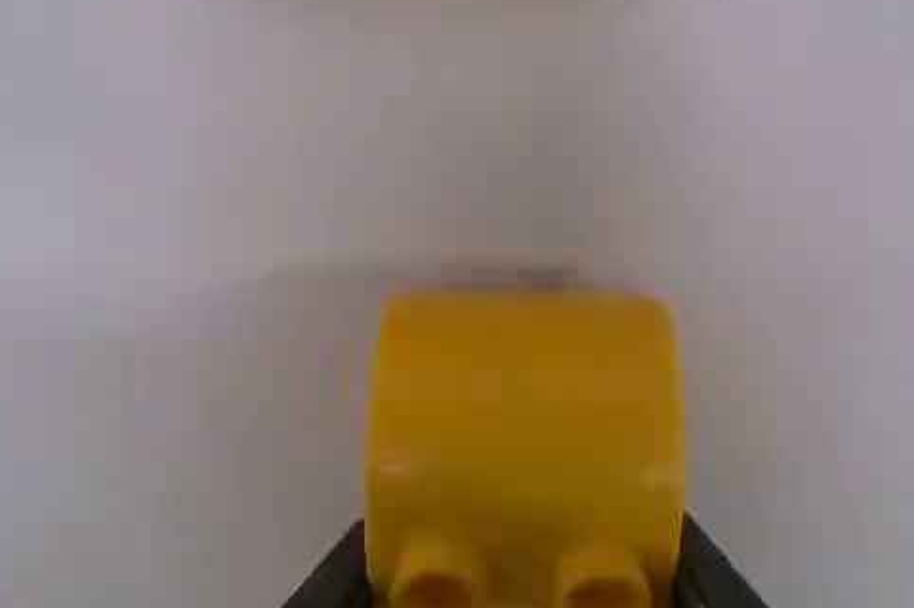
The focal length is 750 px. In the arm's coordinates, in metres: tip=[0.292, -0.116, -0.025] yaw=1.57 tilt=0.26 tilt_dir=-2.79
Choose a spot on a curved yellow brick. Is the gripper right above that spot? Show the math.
Curved yellow brick: at (525, 393)
Where the gripper would land: (521, 555)
Gap right in the image ≈ 0.001 m
Gap up in the image ≈ 0.026 m
Image right, in the arm's axes = (cos(yaw), sin(yaw)) = (cos(1.57), sin(1.57)) = (0.001, 1.000)
Image up, in the arm's axes = (-sin(yaw), cos(yaw)) = (-1.000, 0.001)
Move = gap right × image right + gap up × image up = 0.001 × (0.001, 1.000) + 0.026 × (-1.000, 0.001) = (-0.026, 0.001) m
New position = tip + move = (0.292, -0.116) + (-0.026, 0.001) = (0.266, -0.115) m
Length of the move = √((-0.026)² + 0.001²) = 0.026 m
Lined up (within 0.02 m)? 0.026 ≥ 0.02, so no
